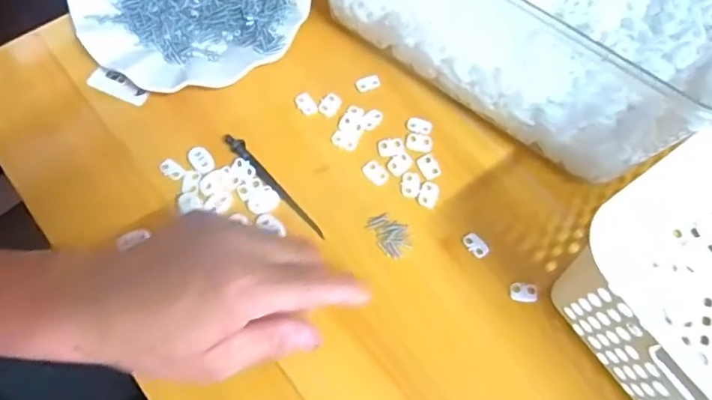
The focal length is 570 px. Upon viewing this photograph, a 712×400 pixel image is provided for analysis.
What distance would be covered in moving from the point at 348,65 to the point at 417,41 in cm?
6.7

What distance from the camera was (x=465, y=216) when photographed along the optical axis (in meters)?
0.41

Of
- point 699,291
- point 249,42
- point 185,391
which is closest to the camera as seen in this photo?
point 185,391

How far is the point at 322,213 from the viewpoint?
0.40 meters

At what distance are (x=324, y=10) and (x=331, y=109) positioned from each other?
0.341 feet

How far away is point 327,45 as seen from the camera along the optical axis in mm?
469

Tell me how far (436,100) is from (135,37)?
9.57 inches

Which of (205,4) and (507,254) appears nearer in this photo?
(507,254)

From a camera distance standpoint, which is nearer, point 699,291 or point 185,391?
point 185,391

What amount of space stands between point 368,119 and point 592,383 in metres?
0.24

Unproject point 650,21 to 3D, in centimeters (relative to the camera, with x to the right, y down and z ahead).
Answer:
(22.5, -13.6, 43.3)

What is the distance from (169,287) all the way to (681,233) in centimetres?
35.1

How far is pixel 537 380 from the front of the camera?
36.9 cm

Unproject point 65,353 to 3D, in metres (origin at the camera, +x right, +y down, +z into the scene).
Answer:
(-0.146, 0.077, 0.286)

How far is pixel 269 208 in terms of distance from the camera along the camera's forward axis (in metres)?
0.40

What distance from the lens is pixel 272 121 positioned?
0.43 metres

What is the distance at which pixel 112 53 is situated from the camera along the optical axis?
1.441ft

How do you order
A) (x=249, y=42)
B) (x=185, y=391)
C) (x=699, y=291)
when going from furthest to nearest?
(x=249, y=42), (x=699, y=291), (x=185, y=391)

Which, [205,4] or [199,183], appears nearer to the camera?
[199,183]

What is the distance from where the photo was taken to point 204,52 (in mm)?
454

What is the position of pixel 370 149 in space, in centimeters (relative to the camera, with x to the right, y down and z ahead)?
(1.1, -3.8, 42.8)

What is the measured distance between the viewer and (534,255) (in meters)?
0.40

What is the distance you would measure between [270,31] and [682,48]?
30.7 centimetres
